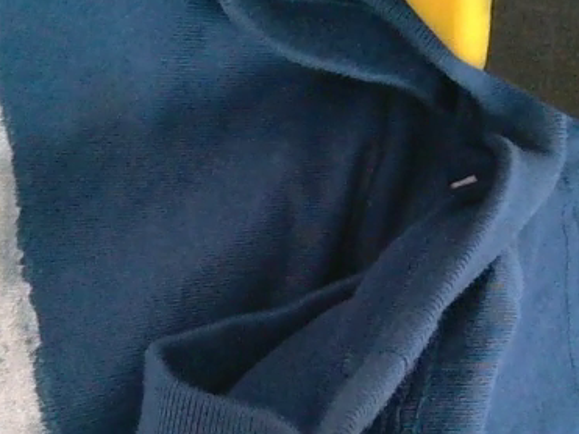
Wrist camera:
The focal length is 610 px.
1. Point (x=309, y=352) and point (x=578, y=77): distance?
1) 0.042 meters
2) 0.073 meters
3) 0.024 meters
2)
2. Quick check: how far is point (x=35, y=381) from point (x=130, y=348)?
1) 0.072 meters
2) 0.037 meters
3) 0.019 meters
3)
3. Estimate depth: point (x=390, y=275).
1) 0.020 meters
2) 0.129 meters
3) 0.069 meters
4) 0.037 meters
2)
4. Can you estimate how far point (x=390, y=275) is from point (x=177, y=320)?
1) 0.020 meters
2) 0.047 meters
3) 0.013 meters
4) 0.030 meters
2)
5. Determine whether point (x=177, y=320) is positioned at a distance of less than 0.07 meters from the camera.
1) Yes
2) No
2)
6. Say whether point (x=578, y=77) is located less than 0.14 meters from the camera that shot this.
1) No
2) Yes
2)
